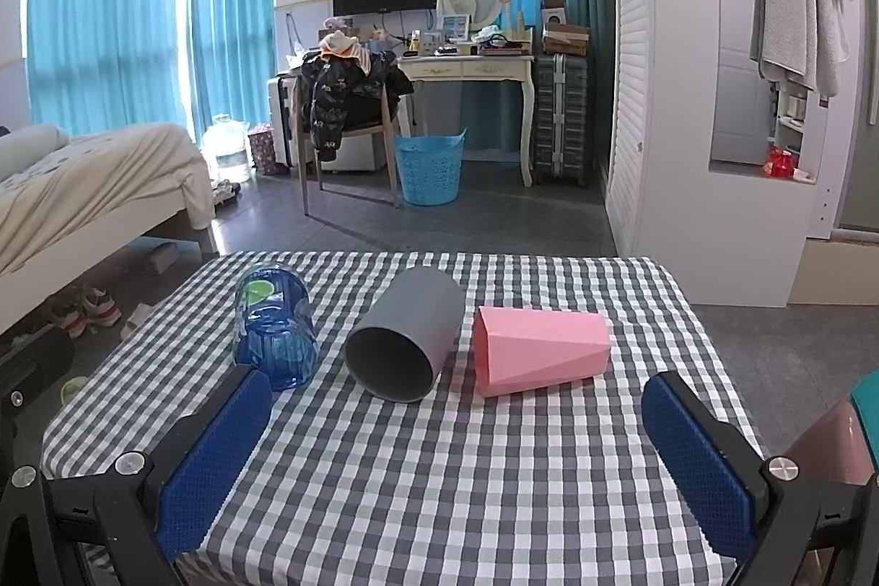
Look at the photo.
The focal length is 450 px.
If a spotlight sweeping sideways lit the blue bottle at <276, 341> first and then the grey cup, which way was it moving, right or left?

right

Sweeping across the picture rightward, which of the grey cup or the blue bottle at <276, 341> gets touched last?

the grey cup

